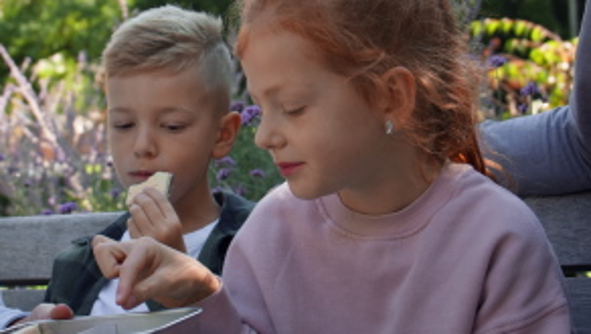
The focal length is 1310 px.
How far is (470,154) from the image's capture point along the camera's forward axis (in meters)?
2.42

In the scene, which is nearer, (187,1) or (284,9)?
(284,9)

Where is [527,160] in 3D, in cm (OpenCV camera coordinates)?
(46, -1, 266)

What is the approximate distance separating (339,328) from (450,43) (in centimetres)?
54

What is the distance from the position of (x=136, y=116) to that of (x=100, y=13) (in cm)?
2015

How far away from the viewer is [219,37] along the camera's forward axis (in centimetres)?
293

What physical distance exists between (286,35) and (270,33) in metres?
0.03

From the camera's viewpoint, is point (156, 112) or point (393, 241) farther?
point (156, 112)

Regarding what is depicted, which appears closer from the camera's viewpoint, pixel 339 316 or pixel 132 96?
pixel 339 316

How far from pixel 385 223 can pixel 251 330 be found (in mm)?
307

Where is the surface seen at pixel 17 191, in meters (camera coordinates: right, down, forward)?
(-0.97, 0.09, 4.54)

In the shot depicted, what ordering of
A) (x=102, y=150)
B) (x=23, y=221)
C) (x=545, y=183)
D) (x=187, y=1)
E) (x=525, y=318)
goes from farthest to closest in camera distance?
(x=187, y=1), (x=102, y=150), (x=23, y=221), (x=545, y=183), (x=525, y=318)

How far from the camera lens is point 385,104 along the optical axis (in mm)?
2221

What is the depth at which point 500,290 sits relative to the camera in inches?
85.6

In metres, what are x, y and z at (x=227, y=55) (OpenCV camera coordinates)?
(-0.15, -0.25, 2.95)

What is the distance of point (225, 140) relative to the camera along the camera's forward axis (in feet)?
9.41

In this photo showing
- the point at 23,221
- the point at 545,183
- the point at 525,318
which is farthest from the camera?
the point at 23,221

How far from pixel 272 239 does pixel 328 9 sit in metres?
0.46

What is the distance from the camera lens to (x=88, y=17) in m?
22.7

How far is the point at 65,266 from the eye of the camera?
2811mm

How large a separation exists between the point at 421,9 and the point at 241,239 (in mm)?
545

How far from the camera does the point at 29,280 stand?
10.9ft

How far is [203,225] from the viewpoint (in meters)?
2.85
